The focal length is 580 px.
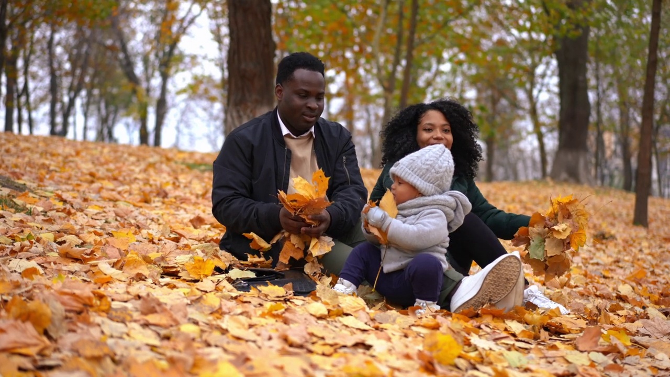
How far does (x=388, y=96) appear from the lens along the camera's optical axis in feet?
49.2

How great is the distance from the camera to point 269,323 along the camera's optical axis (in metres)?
2.46

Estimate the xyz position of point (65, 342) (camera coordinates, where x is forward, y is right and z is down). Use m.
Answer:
(1.96, -0.92, 0.52)

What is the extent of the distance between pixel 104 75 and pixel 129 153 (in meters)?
22.9

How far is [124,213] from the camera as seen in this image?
16.4 feet

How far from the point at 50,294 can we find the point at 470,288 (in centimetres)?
198

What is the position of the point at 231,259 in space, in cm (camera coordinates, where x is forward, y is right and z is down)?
(370, -66, 46)

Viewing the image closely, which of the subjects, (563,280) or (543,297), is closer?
(543,297)

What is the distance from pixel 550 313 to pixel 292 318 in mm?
1587

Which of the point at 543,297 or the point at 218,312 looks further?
the point at 543,297

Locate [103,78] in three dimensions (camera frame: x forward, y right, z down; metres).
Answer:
(31.02, -12.45, -5.91)

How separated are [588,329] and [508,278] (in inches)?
17.1

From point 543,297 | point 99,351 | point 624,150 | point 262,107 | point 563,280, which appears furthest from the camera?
point 624,150

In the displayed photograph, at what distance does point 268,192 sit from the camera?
3699 mm

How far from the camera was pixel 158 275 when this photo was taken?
3.09 meters

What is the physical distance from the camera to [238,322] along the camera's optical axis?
2.39 m

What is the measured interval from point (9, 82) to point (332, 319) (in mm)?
25625

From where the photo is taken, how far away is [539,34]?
18500mm

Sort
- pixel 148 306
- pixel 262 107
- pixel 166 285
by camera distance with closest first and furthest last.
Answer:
pixel 148 306
pixel 166 285
pixel 262 107

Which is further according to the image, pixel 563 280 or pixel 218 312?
pixel 563 280

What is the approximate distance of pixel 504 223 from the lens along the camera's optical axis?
12.2 feet

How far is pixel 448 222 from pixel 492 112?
1008 inches

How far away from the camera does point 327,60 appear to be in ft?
56.4
